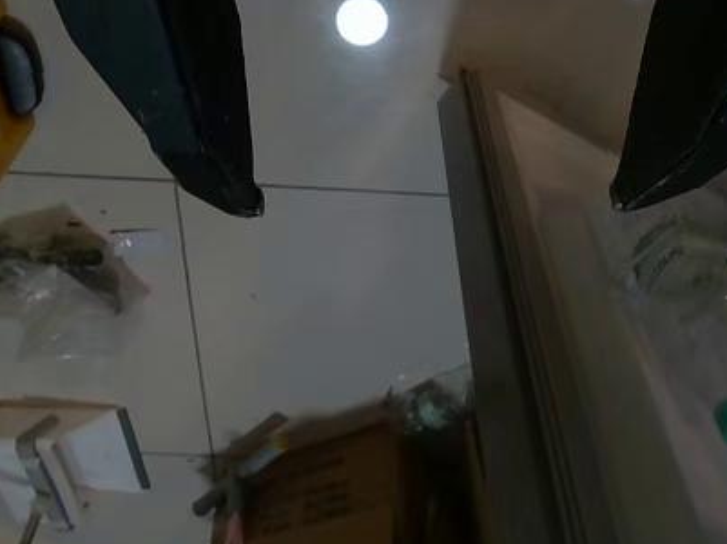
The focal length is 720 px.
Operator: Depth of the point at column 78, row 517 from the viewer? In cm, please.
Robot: 134.4 centimetres
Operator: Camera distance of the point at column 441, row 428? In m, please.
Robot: 1.197 metres
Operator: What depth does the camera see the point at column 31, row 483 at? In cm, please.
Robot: 124.6 centimetres
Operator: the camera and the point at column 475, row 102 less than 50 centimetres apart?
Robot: Nope
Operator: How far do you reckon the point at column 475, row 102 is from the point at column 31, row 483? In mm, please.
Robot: 1016 millimetres
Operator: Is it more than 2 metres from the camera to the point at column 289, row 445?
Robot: Nope
